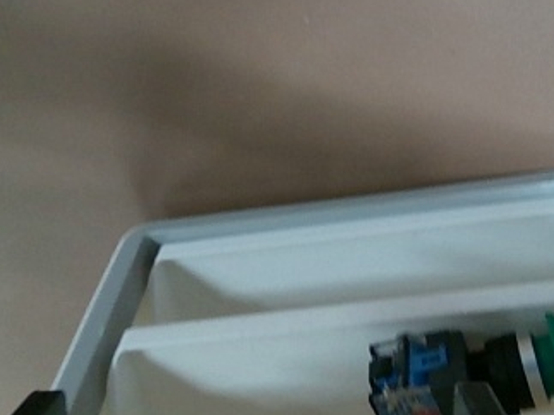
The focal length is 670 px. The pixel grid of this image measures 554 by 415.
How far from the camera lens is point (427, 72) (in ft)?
0.995

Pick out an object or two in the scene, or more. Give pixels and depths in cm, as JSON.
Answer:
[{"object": "green-capped button", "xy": [532, 362], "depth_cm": 24.8}, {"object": "white tray fronts", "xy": [441, 307], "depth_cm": 26.9}]

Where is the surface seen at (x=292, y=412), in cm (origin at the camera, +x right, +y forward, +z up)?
(0.7, 29.6, -8.8)

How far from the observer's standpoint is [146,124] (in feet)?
1.091

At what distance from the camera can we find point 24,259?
0.389 m

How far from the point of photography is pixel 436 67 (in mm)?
301

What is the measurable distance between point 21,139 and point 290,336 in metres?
0.175

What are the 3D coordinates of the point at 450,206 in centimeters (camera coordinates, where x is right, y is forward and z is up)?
(8.6, 32.6, 0.1)

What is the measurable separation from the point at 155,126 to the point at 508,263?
185mm

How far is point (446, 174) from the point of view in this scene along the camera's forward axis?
333mm

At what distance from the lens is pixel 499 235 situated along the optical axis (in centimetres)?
31.6

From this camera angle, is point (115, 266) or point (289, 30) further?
point (115, 266)

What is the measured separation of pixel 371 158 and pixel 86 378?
164 millimetres

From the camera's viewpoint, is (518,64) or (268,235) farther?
(268,235)

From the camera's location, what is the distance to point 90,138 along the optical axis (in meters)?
0.340

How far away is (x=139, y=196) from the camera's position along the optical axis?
357 millimetres

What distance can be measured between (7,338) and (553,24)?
1.182 feet

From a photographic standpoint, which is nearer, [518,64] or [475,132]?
[518,64]
